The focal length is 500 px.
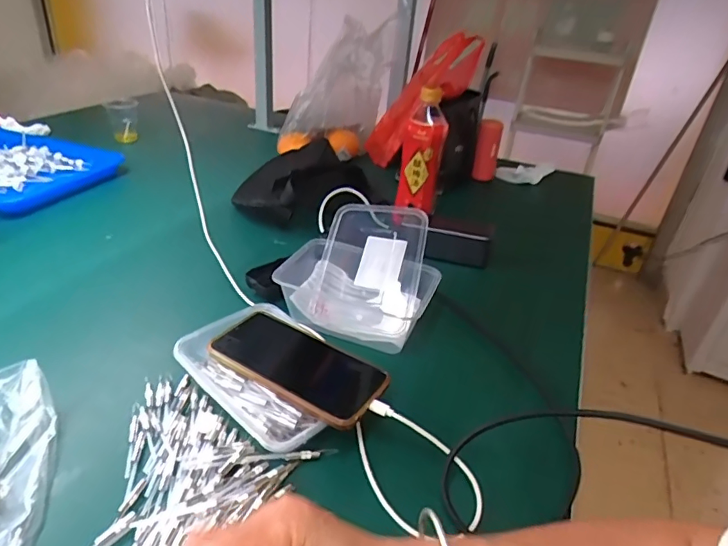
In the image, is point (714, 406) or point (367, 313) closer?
point (367, 313)

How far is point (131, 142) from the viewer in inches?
45.89

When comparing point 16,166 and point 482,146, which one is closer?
point 16,166

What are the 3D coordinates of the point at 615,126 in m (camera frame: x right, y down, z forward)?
(1.044, -0.609, 2.068)

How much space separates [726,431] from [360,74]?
170.9cm

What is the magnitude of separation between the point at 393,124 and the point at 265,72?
0.365 metres

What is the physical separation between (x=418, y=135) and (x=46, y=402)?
0.595 meters

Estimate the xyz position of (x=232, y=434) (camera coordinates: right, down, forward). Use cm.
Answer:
(-11.4, 14.0, 43.1)

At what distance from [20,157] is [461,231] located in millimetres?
791

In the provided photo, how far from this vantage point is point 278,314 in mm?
530

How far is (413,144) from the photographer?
2.602 feet

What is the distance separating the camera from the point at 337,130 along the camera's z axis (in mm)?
1119

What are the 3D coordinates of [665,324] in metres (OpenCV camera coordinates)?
(1.279, 0.219, 2.112)

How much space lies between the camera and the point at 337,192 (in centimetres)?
77.3

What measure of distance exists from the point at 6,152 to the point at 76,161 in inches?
4.25

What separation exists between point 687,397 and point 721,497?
0.400m

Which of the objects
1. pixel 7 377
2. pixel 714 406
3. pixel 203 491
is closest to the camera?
pixel 203 491

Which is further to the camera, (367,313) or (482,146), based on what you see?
(482,146)

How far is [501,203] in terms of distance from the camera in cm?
110.4

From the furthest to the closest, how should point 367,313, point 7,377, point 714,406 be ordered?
point 714,406, point 367,313, point 7,377

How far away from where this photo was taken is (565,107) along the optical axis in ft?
8.360

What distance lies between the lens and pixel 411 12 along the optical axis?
1058mm

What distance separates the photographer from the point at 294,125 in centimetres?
103.2
